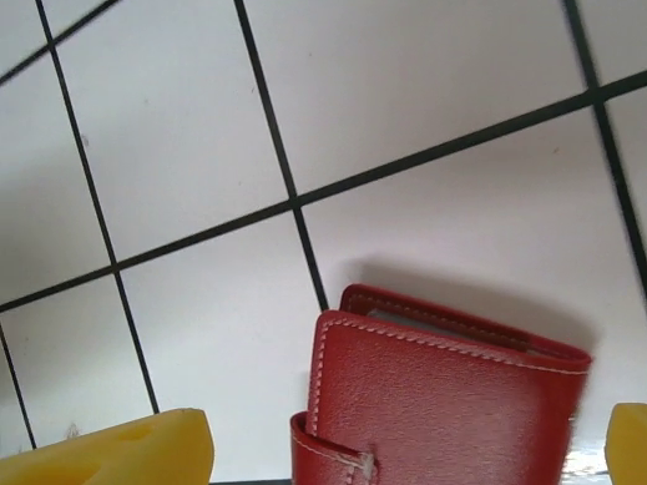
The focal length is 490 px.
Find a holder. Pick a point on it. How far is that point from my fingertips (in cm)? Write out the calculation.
Where the fingertips would meet: at (408, 432), depth ≈ 9.3 cm
Holder: at (435, 433), depth ≈ 13.8 cm
Forward = object depth - fingertip depth = 13.8 - 9.3 = 4.5 cm
Right of the fingertips ≈ 0.9 cm
Down from the fingertips ≈ 1.7 cm
Distance = √(forward² + right² + down²) = √(4.5² + 0.9² + 1.7²) = 4.9 cm
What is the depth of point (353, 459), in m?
0.145
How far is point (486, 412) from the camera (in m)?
0.133
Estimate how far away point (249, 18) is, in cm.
16.8
